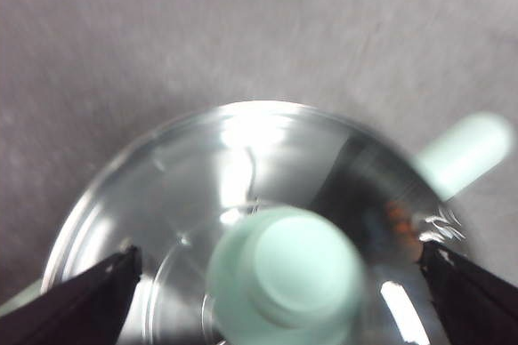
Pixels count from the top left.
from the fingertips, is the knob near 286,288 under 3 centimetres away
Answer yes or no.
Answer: yes
